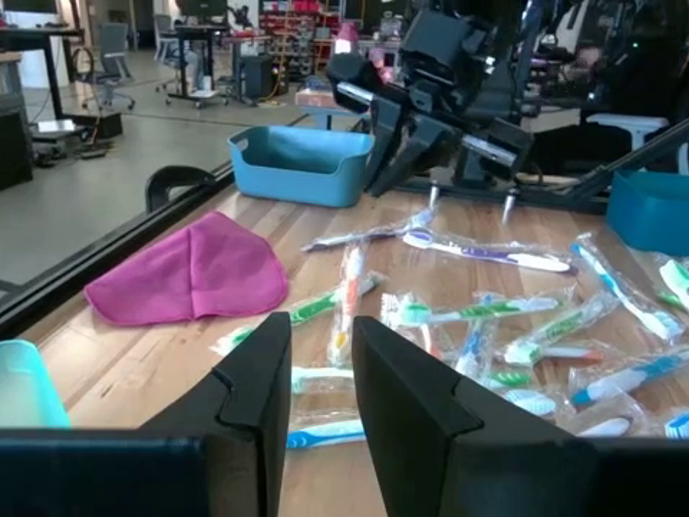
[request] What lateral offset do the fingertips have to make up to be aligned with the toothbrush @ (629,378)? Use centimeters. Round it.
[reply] 25 centimeters to the right.
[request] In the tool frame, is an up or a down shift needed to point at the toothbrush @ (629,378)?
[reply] Down.
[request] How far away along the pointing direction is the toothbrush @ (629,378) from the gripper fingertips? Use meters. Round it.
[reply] About 0.19 meters.
